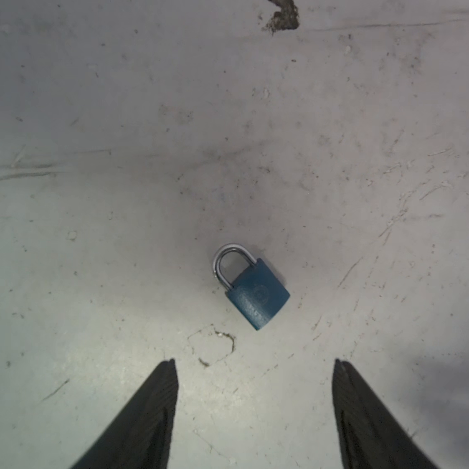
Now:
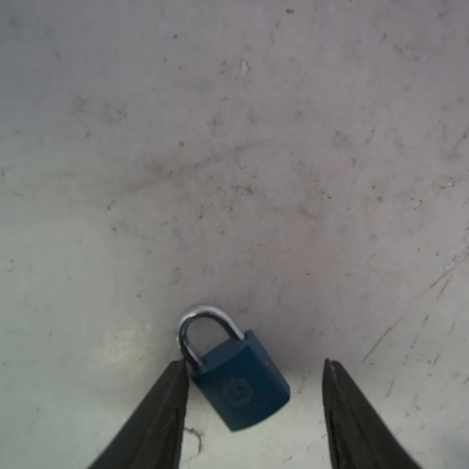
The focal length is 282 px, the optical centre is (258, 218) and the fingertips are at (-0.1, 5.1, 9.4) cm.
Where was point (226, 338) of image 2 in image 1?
[247, 265]
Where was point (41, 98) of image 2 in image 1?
[138, 105]
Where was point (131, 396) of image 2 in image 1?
[187, 311]
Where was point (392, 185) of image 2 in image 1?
[354, 170]
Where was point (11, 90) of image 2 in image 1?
[119, 99]
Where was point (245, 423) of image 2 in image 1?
[265, 318]
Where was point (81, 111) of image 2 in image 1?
[164, 114]
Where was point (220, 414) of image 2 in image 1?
[251, 317]
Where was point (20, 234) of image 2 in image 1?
[119, 194]
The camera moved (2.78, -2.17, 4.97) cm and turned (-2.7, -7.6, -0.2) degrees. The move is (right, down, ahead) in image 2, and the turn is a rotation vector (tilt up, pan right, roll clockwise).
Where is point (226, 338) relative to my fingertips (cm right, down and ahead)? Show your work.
Same point in image 1: (247, 265)
Lens distortion: small
With the camera's turn undone = (247, 265) rotated by (2.7, 7.6, 0.2) degrees = (284, 252)
Disparity in y = 252 − 338 = -86 px
Pixels from centre = 252 − 218 = 34 px
Depth = (focal length × move down − pixels from centre × move ahead) / disparity = (282 × (-2.17) − 34 × 4.97) / (-86) = (-611.94 − 168.98) / (-86) = -780.92 / (-86) = 9.1 cm
Right of the camera ≈ -1.0 cm
Down from the camera ≈ 3.6 cm
Offset = (right, down, depth) − fingertips = (-1.0, 3.6, 9.1) − (-0.1, 5.1, 9.4) = (-0.9, -1.5, -0.3) cm
Would closing now pinch that exact spot? maybe
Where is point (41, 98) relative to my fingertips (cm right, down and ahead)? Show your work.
Same point in image 1: (138, 105)
Lens distortion: small
With the camera's turn undone = (138, 105) rotated by (2.7, 7.6, 0.2) degrees = (179, 95)
Disparity in x = 179 − 41 = 138 px
Pixels from centre = 179 − 258 = -79 px
Depth = (focal length × move right − pixels from centre × move ahead) / disparity = (282 × 2.78 − (-79) × 4.97) / 138 = (783.96 − (-392.63)) / 138 = 1176.59 / 138 = 8.5 cm
Right of the camera ≈ -6.6 cm
Down from the camera ≈ -3.4 cm
Offset = (right, down, depth) − fingertips = (-6.6, -3.4, 8.5) − (-0.1, 5.1, 9.4) = (-6.5, -8.5, -0.9) cm
Would closing now pinch that exact spot? no
